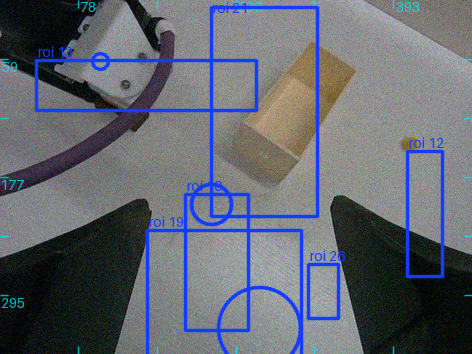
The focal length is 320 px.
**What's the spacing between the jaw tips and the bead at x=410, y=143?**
0.39 metres

